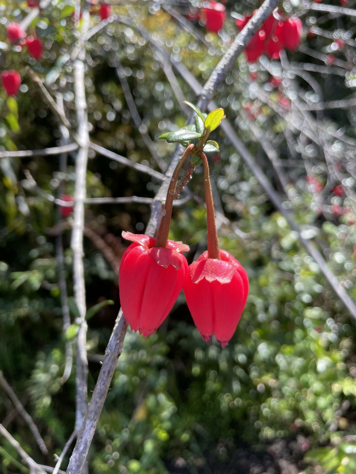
Question: What's the biggest dimension of the red bell flower located at (x=150, y=281)? Answer in millimetres. Number only.
Answer: 25

Question: What's the biggest dimension of the hairy flower stem located at (x=210, y=213)? Answer in millimetres. Number only.
Answer: 28

Question: What's the biggest dimension of the pair of hanging flower located at (x=170, y=265)? Answer in millimetres. Number only.
Answer: 62

Question: How wide do my fingers need to spread to hold the hairy flower stem located at (x=210, y=213)? Answer in millimetres. Number only.
Answer: 2

Question: The pair of hanging flower located at (x=170, y=265) width? Answer in millimetres. Number only.
Answer: 33

Question: Depth of the red bell flower located at (x=150, y=281) from the viewer? Answer in millimetres. Number only.
Answer: 123

Question: What's the actual width across the red bell flower located at (x=150, y=281)? Answer in millimetres. Number only.
Answer: 17

